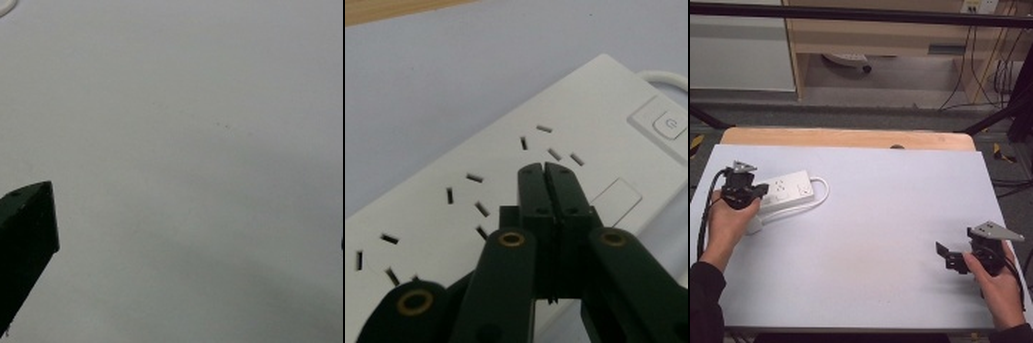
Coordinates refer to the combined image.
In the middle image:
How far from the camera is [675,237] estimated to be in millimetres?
158

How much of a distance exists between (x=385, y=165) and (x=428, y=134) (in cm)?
3.0

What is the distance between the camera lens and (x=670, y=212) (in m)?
0.164

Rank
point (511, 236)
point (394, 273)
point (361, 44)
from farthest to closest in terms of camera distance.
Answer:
point (361, 44), point (394, 273), point (511, 236)

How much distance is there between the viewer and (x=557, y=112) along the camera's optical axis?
16.4 cm

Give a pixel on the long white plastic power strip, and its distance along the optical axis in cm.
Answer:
(444, 214), 13.3 cm

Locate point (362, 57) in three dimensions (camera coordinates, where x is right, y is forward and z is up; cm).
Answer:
(-10.7, 21.4, 7.9)

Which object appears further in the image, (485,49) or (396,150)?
(485,49)

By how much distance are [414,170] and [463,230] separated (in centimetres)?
5.9

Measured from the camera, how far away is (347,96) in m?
0.196

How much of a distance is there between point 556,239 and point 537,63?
164mm

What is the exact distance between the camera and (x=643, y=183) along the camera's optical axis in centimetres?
14.5

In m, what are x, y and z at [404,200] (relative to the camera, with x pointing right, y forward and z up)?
(-0.049, 0.136, -0.013)

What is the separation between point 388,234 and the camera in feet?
0.419

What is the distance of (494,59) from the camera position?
0.715 ft

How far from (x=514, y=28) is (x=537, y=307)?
0.206m

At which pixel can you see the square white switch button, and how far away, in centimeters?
(670,128), 15.9 centimeters

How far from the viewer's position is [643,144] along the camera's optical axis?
0.156m

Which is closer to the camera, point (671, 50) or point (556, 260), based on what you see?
point (556, 260)
